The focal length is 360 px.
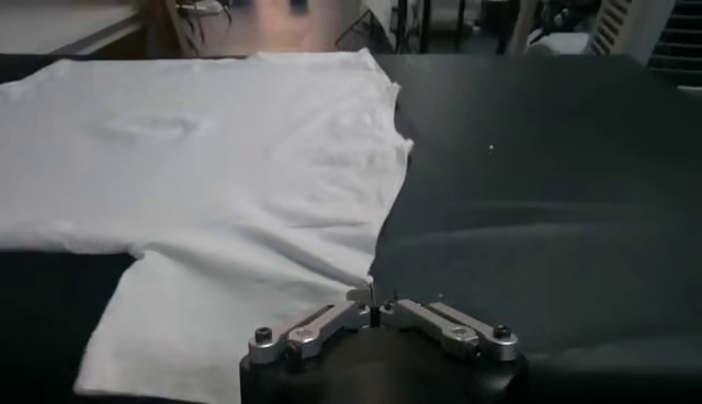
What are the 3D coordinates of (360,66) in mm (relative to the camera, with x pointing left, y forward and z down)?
(-11, 609, -239)

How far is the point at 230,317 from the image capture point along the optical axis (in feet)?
0.883

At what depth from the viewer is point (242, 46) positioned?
3.383 m

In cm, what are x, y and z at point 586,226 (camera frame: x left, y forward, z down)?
(-21.4, 32.9, 1.7)

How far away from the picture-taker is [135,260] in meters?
0.312

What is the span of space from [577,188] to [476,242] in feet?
0.463

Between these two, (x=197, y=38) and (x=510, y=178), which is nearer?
(x=510, y=178)

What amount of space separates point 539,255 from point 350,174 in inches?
7.78

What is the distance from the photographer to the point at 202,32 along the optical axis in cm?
373.5

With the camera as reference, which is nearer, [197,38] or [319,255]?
[319,255]

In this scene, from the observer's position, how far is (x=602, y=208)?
0.347 meters

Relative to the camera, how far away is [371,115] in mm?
482

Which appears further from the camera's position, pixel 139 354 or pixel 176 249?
pixel 176 249

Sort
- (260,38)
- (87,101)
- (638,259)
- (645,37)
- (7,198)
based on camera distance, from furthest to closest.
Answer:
(260,38) → (645,37) → (87,101) → (7,198) → (638,259)

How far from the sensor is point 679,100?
19.86 inches

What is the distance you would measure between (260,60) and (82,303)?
1.634ft

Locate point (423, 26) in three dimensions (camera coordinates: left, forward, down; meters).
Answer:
(-0.416, 2.123, -1.069)

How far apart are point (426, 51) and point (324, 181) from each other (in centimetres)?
212.0

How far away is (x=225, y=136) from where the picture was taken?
458 millimetres

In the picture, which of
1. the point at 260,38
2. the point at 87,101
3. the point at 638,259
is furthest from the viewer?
the point at 260,38

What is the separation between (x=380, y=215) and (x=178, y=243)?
0.600 feet

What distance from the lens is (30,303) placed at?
0.286 meters

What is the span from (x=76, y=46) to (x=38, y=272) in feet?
2.620
